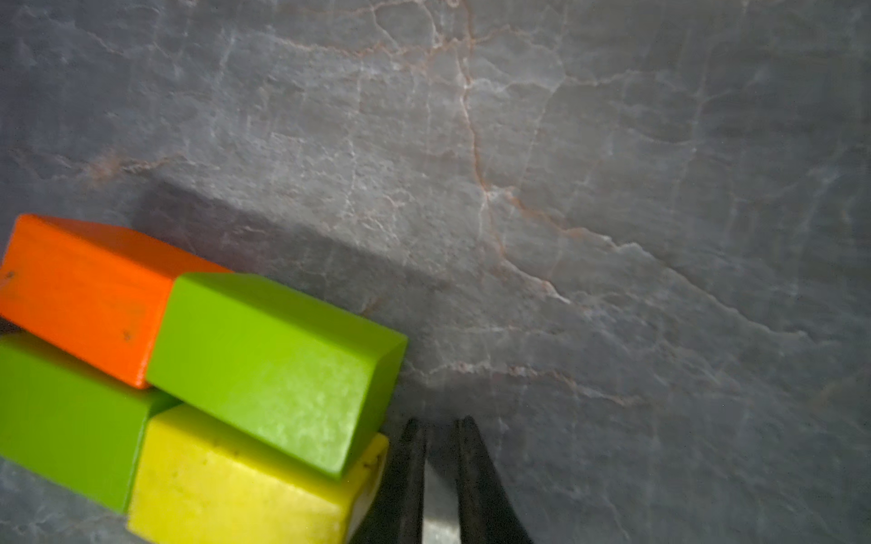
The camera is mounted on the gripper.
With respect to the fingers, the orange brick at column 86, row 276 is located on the left.
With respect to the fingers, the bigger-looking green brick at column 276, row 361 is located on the left.
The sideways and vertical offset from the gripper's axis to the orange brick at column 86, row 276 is 9.9 cm left and 4.7 cm up.
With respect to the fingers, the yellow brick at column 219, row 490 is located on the left.
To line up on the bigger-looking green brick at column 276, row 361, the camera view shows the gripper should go up.
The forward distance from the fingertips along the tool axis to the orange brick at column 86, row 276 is 1.2 cm.
